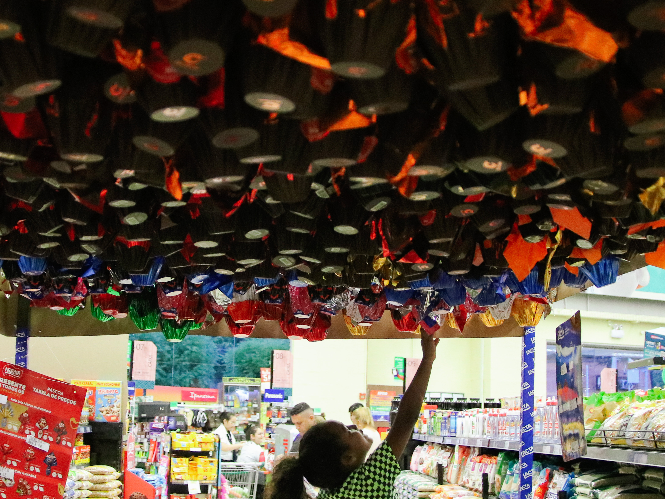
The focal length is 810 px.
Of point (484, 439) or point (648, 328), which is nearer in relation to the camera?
point (484, 439)

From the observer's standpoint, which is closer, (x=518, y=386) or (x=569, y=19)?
(x=569, y=19)

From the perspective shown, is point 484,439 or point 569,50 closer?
point 569,50

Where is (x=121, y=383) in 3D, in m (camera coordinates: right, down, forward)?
(-1.60, 1.02, 6.05)

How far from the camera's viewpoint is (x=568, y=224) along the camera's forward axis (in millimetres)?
1782

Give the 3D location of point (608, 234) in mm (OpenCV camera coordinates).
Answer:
(676, -35, 2032)

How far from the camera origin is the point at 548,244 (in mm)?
2107

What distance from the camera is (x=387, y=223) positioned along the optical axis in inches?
74.0

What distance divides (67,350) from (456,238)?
457 centimetres

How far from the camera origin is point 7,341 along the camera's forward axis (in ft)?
17.5

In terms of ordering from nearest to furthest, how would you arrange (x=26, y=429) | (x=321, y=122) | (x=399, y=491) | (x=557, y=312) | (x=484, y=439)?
(x=321, y=122) < (x=26, y=429) < (x=484, y=439) < (x=399, y=491) < (x=557, y=312)

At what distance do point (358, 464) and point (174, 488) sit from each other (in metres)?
7.36

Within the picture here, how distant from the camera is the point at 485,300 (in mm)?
2759

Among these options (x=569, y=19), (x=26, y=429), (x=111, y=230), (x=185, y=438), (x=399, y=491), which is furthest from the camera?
(x=185, y=438)

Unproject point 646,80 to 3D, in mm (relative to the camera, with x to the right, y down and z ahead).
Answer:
(422, -226, 1128)

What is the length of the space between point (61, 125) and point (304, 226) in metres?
0.66

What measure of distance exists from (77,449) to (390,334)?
2728 mm

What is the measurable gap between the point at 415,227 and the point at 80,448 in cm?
441

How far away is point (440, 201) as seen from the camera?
1739 millimetres

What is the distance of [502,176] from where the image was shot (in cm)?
151

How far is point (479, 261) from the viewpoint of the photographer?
7.43 ft

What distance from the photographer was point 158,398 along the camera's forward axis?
19505 millimetres
